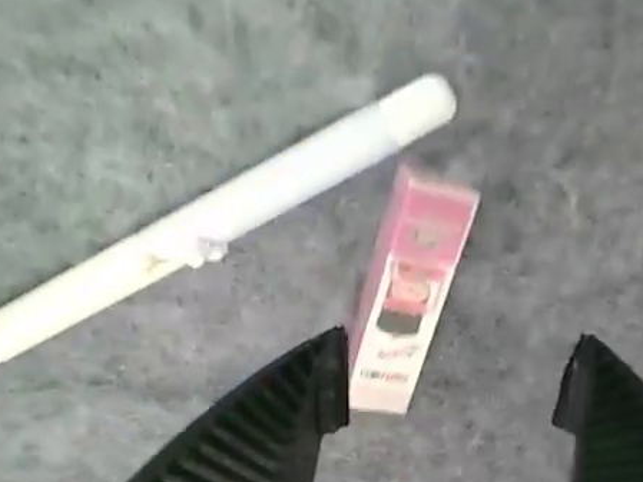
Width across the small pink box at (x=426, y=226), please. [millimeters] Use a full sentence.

The real width of the small pink box at (x=426, y=226) is roughly 20 millimeters.

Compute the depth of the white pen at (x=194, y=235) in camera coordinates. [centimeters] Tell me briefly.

The depth of the white pen at (x=194, y=235) is 15.0 centimeters.

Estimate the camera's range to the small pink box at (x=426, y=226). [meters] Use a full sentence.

The z-distance from the camera to the small pink box at (x=426, y=226) is 0.147 meters.

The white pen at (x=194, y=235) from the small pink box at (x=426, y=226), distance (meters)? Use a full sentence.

The Euclidean distance from the white pen at (x=194, y=235) to the small pink box at (x=426, y=226) measures 0.054 meters.

